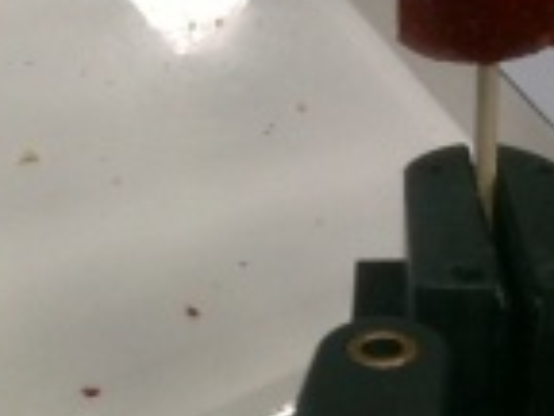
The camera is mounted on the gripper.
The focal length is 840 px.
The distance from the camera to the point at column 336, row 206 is 18.9 cm.
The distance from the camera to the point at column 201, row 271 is 17.1 cm.
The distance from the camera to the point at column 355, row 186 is 19.5 cm.
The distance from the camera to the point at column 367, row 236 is 18.6 cm.
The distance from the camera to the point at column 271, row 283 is 17.3 cm.
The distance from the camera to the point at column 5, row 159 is 17.9 cm.
